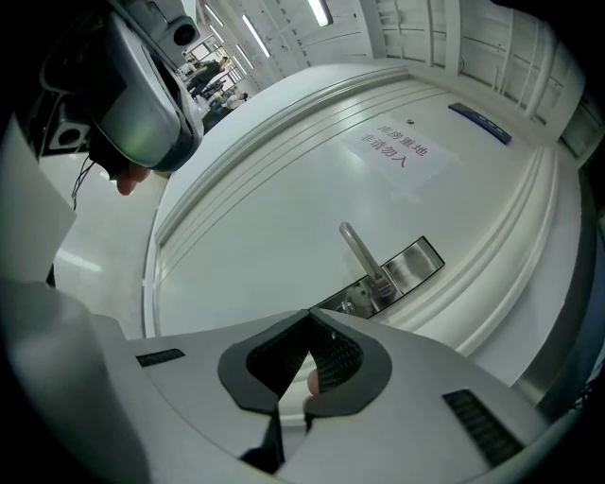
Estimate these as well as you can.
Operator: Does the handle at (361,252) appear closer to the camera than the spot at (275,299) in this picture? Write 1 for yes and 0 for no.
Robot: 1
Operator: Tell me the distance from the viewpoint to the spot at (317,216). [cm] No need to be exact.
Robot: 34 centimetres.
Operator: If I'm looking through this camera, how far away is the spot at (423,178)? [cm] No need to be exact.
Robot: The camera is 27 centimetres from the spot at (423,178).
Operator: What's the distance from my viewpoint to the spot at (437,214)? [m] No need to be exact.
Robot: 0.23 metres from the camera.
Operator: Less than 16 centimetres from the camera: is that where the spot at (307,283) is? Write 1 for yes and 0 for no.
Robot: 0
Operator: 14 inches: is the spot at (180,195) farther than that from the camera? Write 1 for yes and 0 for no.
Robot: 1
